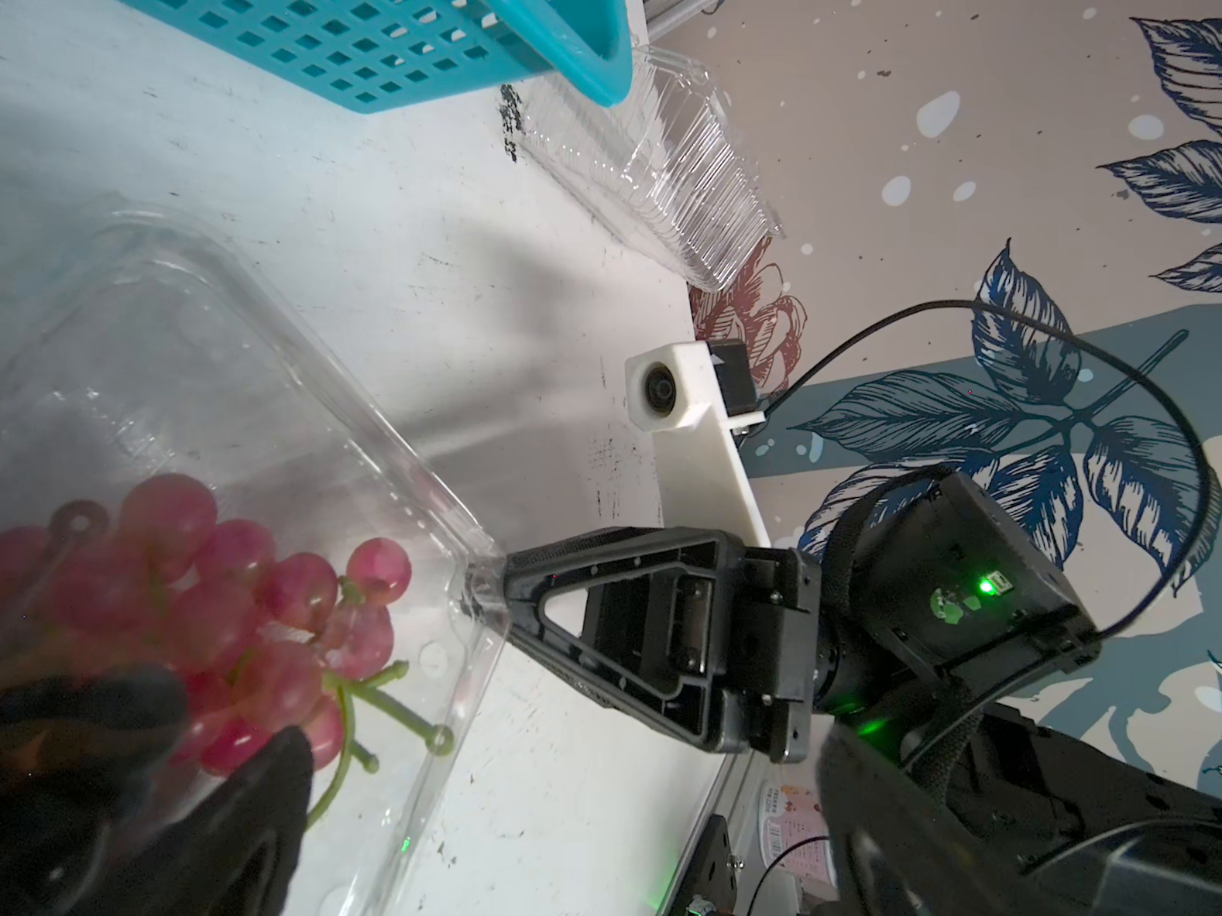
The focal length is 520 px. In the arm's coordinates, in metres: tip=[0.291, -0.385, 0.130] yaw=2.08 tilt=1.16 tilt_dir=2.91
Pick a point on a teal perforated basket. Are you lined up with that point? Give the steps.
Teal perforated basket: pixel (374, 53)
Going straight down, the gripper lands at: (345, 714)
Error right in the image ≈ -0.012 m (measured parallel to the ground, though from here the point appears right of the landing spot)
Error up in the image ≈ 0.183 m
Image right, in the arm's axes = (cos(yaw), sin(yaw)) = (cos(2.08), sin(2.08)) = (-0.487, 0.873)
Image up, in the arm's axes = (-sin(yaw), cos(yaw)) = (-0.873, -0.487)
Move = error right * image right + error up * image up = -0.012 * (-0.487, 0.873) + 0.183 * (-0.873, -0.487) = (-0.154, -0.100) m
Goal = tip + move = (0.291, -0.385) + (-0.154, -0.100) = (0.137, -0.485) m
Length of the move = sqrt((-0.154)^2 + (-0.100)^2) = 0.184 m
Lined up (within 0.02 m)? 0.184 >= 0.02, so no
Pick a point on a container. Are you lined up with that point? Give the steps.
Container: pixel (121, 365)
Going straight down, the gripper lands at: (345, 714)
Error right in the image ≈ -0.043 m
Error up in the image ≈ 0.083 m
Image right, in the arm's axes = (cos(yaw), sin(yaw)) = (cos(2.08), sin(2.08)) = (-0.487, 0.873)
Image up, in the arm's axes = (-sin(yaw), cos(yaw)) = (-0.873, -0.487)
Move = error right * image right + error up * image up = -0.043 * (-0.487, 0.873) + 0.083 * (-0.873, -0.487) = (-0.052, -0.078) m
Goal = tip + move = (0.291, -0.385) + (-0.052, -0.078) = (0.239, -0.463) m
Length of the move = sqrt((-0.052)^2 + (-0.078)^2) = 0.094 m
Lined up (within 0.02 m)? 0.094 >= 0.02, so no
